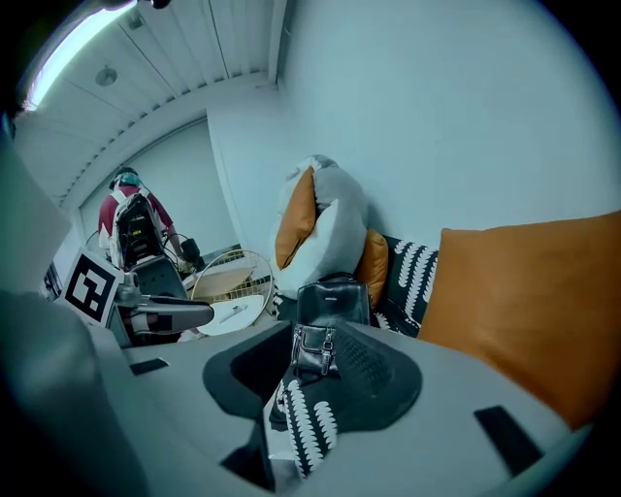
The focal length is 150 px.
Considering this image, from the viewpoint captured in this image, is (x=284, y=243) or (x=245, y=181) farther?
(x=245, y=181)

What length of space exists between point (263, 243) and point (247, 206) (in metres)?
0.494

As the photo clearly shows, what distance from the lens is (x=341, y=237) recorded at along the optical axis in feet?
1.638

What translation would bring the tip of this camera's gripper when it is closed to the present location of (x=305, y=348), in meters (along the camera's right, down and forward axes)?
(-0.014, 0.255, 0.301)

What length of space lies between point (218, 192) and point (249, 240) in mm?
753

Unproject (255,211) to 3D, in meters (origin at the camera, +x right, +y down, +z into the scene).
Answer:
(-0.683, -0.474, 1.691)

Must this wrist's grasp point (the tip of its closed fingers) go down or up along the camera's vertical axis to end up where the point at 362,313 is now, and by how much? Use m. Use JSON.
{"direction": "down", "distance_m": 0.134}

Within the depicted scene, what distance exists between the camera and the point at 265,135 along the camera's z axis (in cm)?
147.5

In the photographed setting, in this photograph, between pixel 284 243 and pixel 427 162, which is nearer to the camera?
pixel 427 162

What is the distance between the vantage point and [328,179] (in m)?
0.531

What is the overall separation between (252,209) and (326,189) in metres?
1.408

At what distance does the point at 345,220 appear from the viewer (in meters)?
0.500

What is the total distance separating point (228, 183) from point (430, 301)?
202.4 cm

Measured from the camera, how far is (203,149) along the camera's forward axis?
144.9 cm

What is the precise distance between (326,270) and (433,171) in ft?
1.678

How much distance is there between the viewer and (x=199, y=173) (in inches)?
59.70

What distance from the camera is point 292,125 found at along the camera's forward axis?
4.640ft

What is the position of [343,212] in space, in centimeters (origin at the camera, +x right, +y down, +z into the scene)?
(10.9, -13.3, 50.0)

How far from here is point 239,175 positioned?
5.049ft

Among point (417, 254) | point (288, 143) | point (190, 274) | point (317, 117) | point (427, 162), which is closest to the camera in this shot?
point (427, 162)

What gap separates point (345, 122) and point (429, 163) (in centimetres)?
58.7

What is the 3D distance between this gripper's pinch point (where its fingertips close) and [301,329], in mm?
399

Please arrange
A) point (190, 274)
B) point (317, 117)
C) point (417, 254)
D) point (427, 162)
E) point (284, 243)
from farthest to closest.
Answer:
point (190, 274) > point (317, 117) > point (284, 243) > point (417, 254) > point (427, 162)

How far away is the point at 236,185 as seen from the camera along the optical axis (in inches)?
61.72

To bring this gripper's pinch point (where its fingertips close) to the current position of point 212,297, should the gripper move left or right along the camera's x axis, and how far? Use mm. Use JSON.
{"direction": "left", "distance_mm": 733}

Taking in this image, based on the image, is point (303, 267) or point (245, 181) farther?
point (245, 181)

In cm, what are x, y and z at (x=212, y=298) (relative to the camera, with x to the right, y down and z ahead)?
(-74.2, 36.0, 94.3)
